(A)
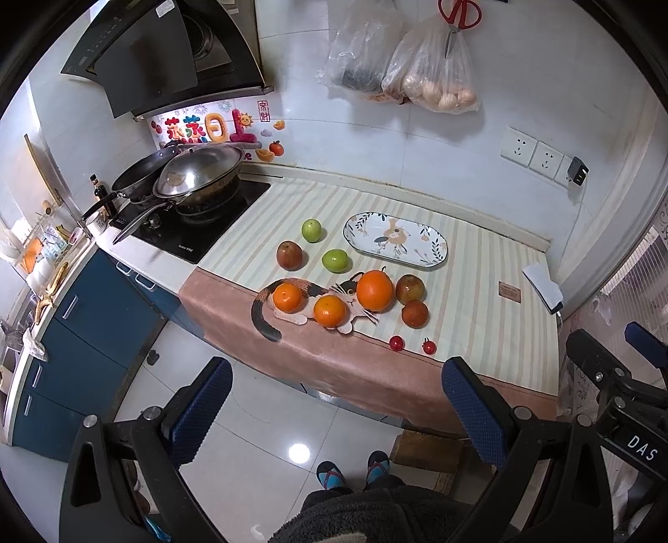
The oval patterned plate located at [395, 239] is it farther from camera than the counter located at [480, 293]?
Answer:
Yes
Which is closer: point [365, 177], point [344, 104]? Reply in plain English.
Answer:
Should be point [344, 104].
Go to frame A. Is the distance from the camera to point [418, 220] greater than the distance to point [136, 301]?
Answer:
No
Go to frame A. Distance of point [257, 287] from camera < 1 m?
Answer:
Yes
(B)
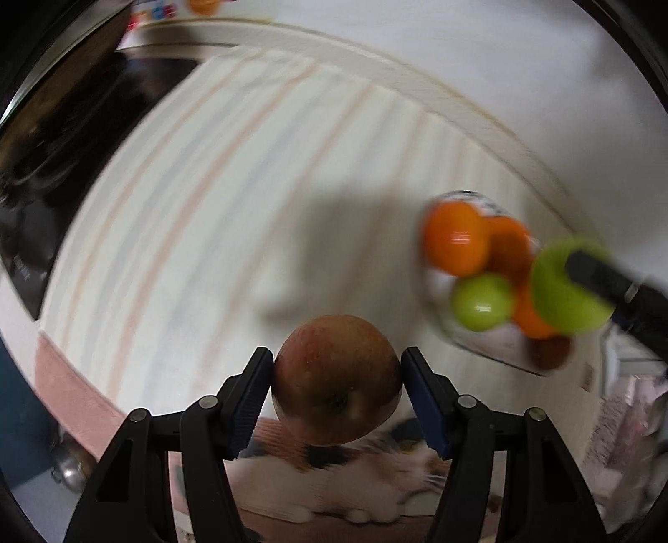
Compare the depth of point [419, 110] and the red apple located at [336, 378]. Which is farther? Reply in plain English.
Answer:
Point [419, 110] lies farther out.
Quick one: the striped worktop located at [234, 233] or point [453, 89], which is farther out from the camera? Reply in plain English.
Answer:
That's point [453, 89].
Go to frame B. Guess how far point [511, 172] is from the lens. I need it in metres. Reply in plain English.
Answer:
I'd estimate 0.299 m.
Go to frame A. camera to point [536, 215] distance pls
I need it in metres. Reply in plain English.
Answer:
It's about 0.599 m away.
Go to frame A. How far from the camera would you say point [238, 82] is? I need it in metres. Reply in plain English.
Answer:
Estimated at 0.536 m.
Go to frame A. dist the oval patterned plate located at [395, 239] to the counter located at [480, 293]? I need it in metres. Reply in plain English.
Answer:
Approximately 0.268 m.
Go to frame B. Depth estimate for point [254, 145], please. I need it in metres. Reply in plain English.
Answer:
0.220 m, roughly.
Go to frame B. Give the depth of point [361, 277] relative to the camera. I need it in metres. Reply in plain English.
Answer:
0.221 m from the camera.
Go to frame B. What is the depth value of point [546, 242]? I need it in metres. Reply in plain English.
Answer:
Maybe 0.293 m.
